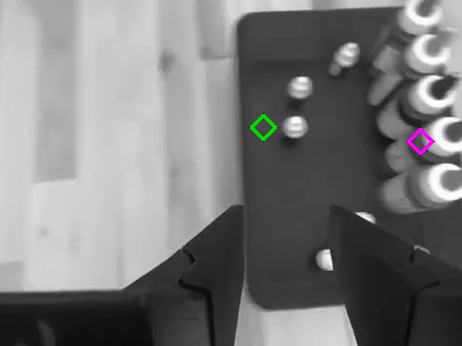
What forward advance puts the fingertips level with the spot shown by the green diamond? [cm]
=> ~24.6 cm.
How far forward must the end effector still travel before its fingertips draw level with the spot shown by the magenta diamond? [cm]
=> ~15.8 cm.
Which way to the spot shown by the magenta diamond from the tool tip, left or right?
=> Right.
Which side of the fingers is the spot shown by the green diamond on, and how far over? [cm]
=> 0.1 cm left.
